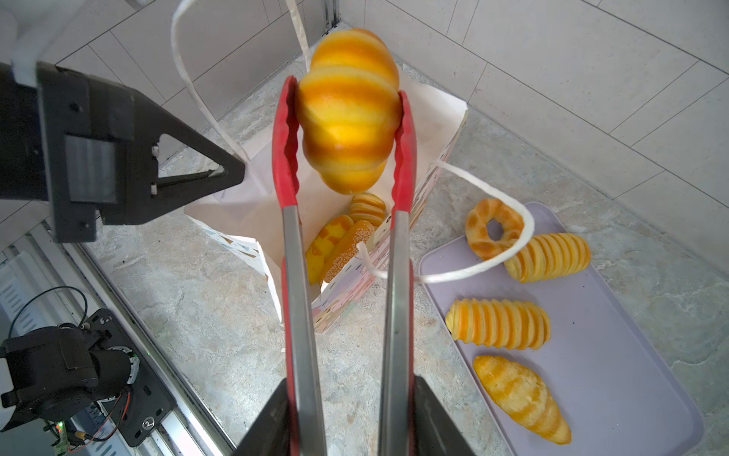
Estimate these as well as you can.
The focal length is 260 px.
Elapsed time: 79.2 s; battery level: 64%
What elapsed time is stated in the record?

79.2 s

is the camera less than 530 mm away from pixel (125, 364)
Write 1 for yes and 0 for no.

1

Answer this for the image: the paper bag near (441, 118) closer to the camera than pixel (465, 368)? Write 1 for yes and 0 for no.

1

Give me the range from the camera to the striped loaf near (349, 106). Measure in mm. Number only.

114

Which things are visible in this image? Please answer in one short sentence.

Bread-like items, a paper bag with handles, a pale purple tray, a gripper and black mechanical equipment are visible.

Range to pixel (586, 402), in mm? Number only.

374

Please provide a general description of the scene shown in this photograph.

A gripper with red-edged jaws holds a yellow-orange bread-like item above an open white paper bag with handles, which already contains several similar items. To the right, more of these items rest on a pale purple tray, all on a grey, marbled surface beside a tiled wall. Black mechanical equipment is visible on the left.

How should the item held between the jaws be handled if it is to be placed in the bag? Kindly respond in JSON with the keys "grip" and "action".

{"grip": "gentle but secure, to avoid crushing the item", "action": "lower it between the handles and release it softly onto the contents"}

